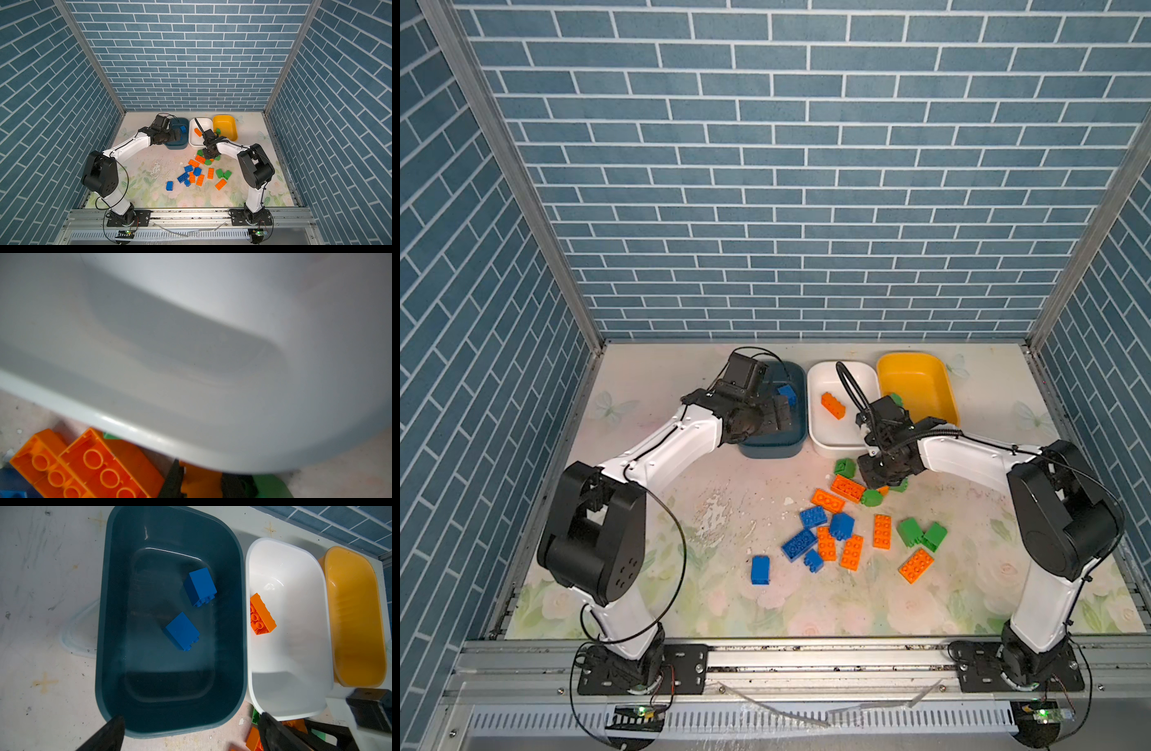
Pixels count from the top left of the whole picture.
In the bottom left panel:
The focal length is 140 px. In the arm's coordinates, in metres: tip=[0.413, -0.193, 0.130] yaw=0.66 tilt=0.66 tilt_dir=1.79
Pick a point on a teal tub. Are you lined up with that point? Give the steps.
Teal tub: pixel (101, 633)
Going straight down, the gripper lands at: (165, 686)
Offset right in the image: about -0.069 m
Offset up in the image: about 0.060 m
Image right, in the arm's axes = (cos(yaw), sin(yaw)) = (cos(0.66), sin(0.66)) = (0.790, 0.613)
Image up, in the arm's axes = (-sin(yaw), cos(yaw)) = (-0.613, 0.790)
Move = offset right * image right + offset up * image up = -0.069 * (0.790, 0.613) + 0.060 * (-0.613, 0.790) = (-0.091, 0.005) m
Goal = tip + move = (0.413, -0.193) + (-0.091, 0.005) = (0.322, -0.188) m
Length of the move = sqrt((-0.091)^2 + 0.005^2) = 0.091 m
Lined up (within 0.02 m)? 0.091 >= 0.02, so no
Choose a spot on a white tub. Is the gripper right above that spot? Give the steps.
White tub: pixel (297, 654)
Going straight down, the gripper lands at: (165, 686)
Offset right in the image: about 0.245 m
Offset up in the image: about 0.044 m
Image right, in the arm's axes = (cos(yaw), sin(yaw)) = (cos(0.66), sin(0.66)) = (0.790, 0.613)
Image up, in the arm's axes = (-sin(yaw), cos(yaw)) = (-0.613, 0.790)
Move = offset right * image right + offset up * image up = 0.245 * (0.790, 0.613) + 0.044 * (-0.613, 0.790) = (0.167, 0.185) m
Goal = tip + move = (0.413, -0.193) + (0.167, 0.185) = (0.580, -0.008) m
Length of the move = sqrt(0.167^2 + 0.185^2) = 0.249 m
Lined up (within 0.02 m)? 0.249 >= 0.02, so no
